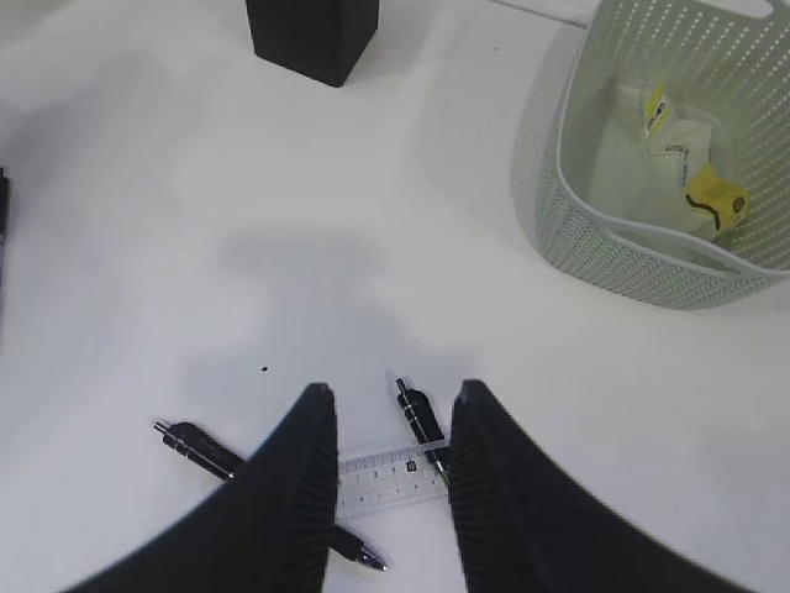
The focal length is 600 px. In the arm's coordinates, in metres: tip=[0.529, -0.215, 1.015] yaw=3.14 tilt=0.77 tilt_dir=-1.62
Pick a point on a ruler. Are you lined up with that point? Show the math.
Ruler: at (388, 481)
Where the gripper would land if lowered straight down: (365, 458)
Gap right in the image ≈ 0.012 m
Gap up in the image ≈ -0.012 m
Image right, in the arm's axes = (cos(yaw), sin(yaw)) = (cos(3.14), sin(3.14)) = (-1.000, 0.002)
Image up, in the arm's axes = (-sin(yaw), cos(yaw)) = (-0.002, -1.000)
Move = gap right × image right + gap up × image up = 0.012 × (-1.000, 0.002) + (-0.012) × (-0.002, -1.000) = (-0.012, 0.012) m
New position = tip + move = (0.529, -0.215) + (-0.012, 0.012) = (0.517, -0.203) m
Length of the move = √((-0.012)² + 0.012²) = 0.017 m
Lined up (within 0.02 m)? 0.017 < 0.02, so yes
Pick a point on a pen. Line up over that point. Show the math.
Pen: at (188, 439)
Where the gripper would land if lowered straight down: (365, 458)
Gap right in the image ≈ -0.097 m
Gap up in the image ≈ 0.012 m
Image right, in the arm's axes = (cos(yaw), sin(yaw)) = (cos(3.14), sin(3.14)) = (-1.000, 0.002)
Image up, in the arm's axes = (-sin(yaw), cos(yaw)) = (-0.002, -1.000)
Move = gap right × image right + gap up × image up = -0.097 × (-1.000, 0.002) + 0.012 × (-0.002, -1.000) = (0.097, -0.012) m
New position = tip + move = (0.529, -0.215) + (0.097, -0.012) = (0.626, -0.227) m
Length of the move = √(0.097² + (-0.012)²) = 0.098 m
Lined up before moving (within 0.02 m)? 0.098 ≥ 0.02, so no
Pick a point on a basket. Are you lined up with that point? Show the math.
Basket: at (722, 62)
Where the gripper would land if lowered straight down: (365, 458)
Gap right in the image ≈ 0.259 m
Gap up in the image ≈ 0.271 m
Image right, in the arm's axes = (cos(yaw), sin(yaw)) = (cos(3.14), sin(3.14)) = (-1.000, 0.002)
Image up, in the arm's axes = (-sin(yaw), cos(yaw)) = (-0.002, -1.000)
Move = gap right × image right + gap up × image up = 0.259 × (-1.000, 0.002) + 0.271 × (-0.002, -1.000) = (-0.260, -0.270) m
New position = tip + move = (0.529, -0.215) + (-0.260, -0.270) = (0.269, -0.485) m
Length of the move = √((-0.260)² + (-0.270)²) = 0.375 m
Lined up (within 0.02 m)? 0.375 ≥ 0.02, so no
